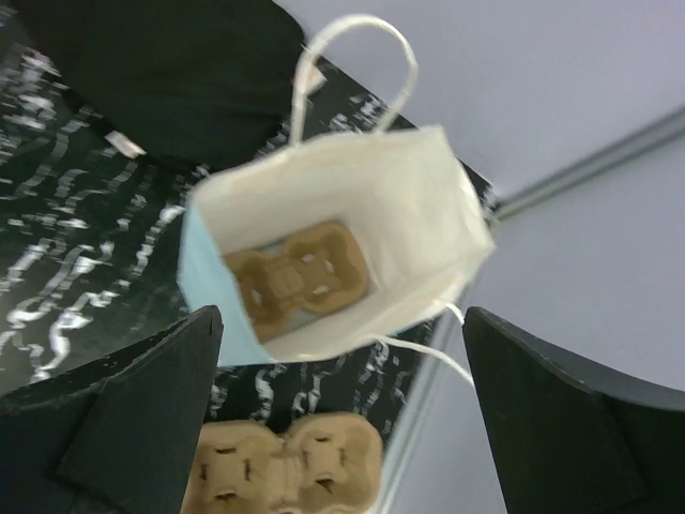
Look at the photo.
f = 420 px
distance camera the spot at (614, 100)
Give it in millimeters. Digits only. 505
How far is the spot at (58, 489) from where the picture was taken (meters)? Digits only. 0.067
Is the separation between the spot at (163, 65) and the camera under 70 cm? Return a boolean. True
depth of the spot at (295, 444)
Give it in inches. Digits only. 17.0
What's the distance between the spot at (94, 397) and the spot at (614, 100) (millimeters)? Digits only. 610
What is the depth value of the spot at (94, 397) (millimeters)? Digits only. 74
